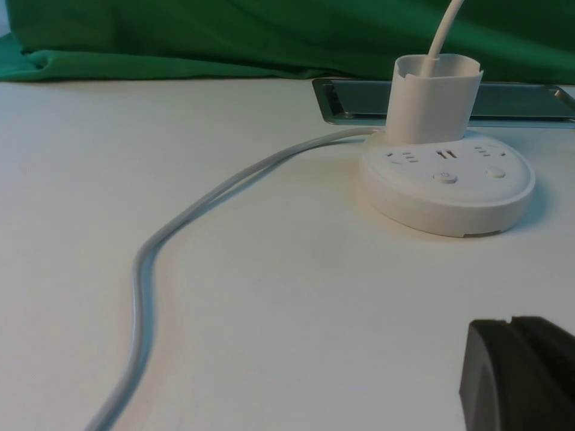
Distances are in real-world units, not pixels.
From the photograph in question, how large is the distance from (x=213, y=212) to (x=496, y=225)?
0.203 meters

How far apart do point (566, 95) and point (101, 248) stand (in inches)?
20.68

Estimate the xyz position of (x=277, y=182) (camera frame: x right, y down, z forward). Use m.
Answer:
(-0.008, -0.027, 0.434)

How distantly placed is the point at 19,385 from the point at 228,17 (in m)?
0.442

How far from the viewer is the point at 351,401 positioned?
0.878 ft

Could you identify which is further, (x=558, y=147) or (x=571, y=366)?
(x=558, y=147)

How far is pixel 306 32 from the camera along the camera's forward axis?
0.601m

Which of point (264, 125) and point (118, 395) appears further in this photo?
point (264, 125)

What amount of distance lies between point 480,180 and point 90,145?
12.55 inches

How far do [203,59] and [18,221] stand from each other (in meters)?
0.312

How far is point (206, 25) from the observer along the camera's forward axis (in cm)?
59.4

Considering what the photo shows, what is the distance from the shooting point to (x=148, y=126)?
502 millimetres

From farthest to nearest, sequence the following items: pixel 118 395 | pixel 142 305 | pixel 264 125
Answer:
1. pixel 264 125
2. pixel 142 305
3. pixel 118 395

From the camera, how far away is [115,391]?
0.875 ft

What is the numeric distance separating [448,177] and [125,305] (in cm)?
23.4

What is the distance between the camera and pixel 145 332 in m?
0.299

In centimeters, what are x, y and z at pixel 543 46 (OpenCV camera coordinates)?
(29.3, -19.4, 61.9)

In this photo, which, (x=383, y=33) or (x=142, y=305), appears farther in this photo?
(x=383, y=33)

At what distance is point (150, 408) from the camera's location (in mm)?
261

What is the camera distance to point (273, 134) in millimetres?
503

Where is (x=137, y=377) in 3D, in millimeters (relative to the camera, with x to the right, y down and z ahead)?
(-76, 82, 275)

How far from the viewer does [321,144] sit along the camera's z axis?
48.9 cm

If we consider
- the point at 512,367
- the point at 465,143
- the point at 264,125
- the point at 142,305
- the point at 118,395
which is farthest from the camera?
the point at 264,125
